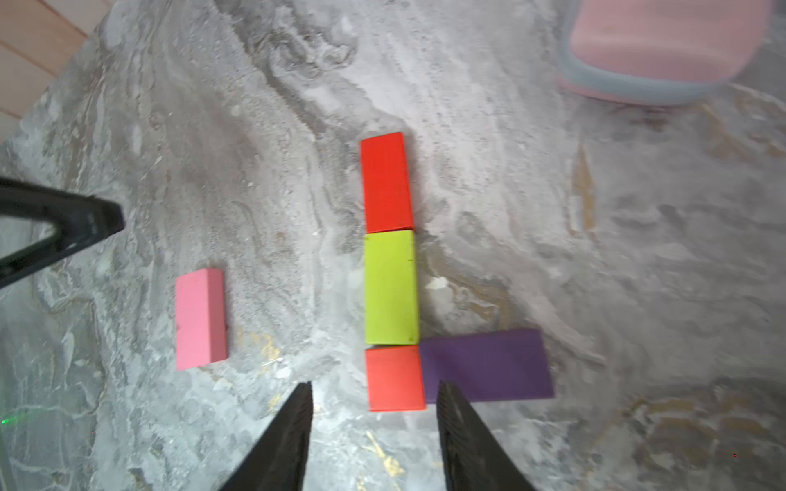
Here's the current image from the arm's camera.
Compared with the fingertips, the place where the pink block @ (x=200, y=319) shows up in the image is higher.
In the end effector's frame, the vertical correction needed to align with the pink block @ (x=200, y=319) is 4 cm down.
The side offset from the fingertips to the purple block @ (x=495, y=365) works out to 6 cm to the right.
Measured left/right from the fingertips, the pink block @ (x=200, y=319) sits 12 cm to the left.
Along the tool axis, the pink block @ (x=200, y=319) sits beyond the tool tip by 8 cm.
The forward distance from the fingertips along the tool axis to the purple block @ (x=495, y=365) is 3 cm.
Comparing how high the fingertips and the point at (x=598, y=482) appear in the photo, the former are higher.
